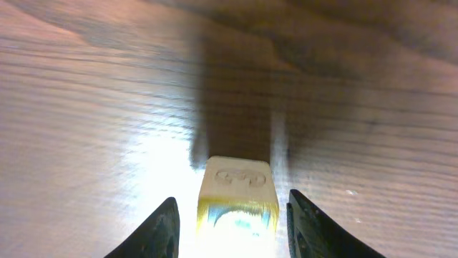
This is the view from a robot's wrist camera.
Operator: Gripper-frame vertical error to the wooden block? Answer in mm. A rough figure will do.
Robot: 10 mm up
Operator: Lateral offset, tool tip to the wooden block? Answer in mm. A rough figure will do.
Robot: 4 mm to the right
